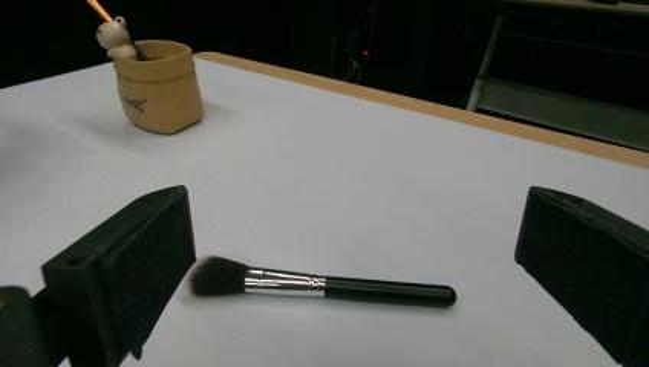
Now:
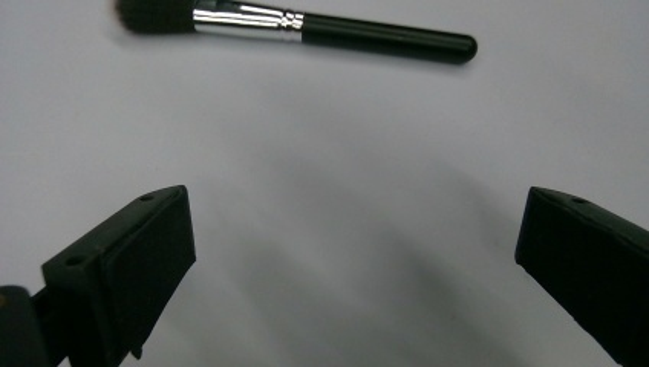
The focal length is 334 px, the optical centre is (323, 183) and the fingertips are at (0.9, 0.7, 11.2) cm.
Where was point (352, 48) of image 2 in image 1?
[362, 300]
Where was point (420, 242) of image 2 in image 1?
out of view
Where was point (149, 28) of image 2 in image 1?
[210, 292]
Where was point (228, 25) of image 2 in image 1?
[269, 287]
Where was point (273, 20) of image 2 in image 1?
[303, 283]
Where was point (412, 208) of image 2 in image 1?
out of view
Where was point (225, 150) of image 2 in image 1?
out of view
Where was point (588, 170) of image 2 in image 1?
out of view
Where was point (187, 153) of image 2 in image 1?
out of view
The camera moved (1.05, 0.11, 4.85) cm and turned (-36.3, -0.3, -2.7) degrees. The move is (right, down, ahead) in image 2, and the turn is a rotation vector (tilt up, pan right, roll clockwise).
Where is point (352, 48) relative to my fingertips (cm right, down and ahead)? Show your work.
Match in image 1: (362, 300)
Lens distortion: small
Corrected for the turn = (362, 300) rotated by (36.3, 0.3, 2.7) degrees = (363, 83)
Shift in y = 83 − 48 = 35 px
Pixels from centre = 83 − 183 = -100 px
Depth = (focal length × move down − pixels from centre × move ahead) ÷ shift = (334 × 0.11 − (-100) × 4.85) ÷ 35 = (36.74 − (-485)) ÷ 35 = 521.74 ÷ 35 = 14.9 cm
Right of the camera = (x − centre x) × depth ÷ focal length = (352 − 323) × 14.9 ÷ 334 = 1.3 cm
Down from the camera = (y − centre y) × depth ÷ focal length = (48 − 183) × 14.9 ÷ 334 = -6.0 cm
Offset = (right, down, depth) − fingertips = (1.3, -6.0, 14.9) − (0.9, 0.7, 11.2) = (0.4, -6.7, 3.7) cm
If I closed now, would that point be between the fingertips? no
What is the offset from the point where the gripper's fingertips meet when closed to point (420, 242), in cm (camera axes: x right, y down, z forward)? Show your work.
Match in image 1: out of view, so can't triangulate
Depth by eye ≈ 12.2 cm
Right of the camera = (x − centre x) × depth ÷ focal length = (420 − 323) × 12.2 ÷ 334 = 3.5 cm
Down from the camera = (y − centre y) × depth ÷ focal length = (242 − 183) × 12.2 ÷ 334 = 2.2 cm
Offset = (right, down, depth) − fingertips = (3.5, 2.2, 12.2) − (0.9, 0.7, 11.2) = (2.6, 1.5, 1.0) cm
If I closed now, would that point be between the fingertips? maybe
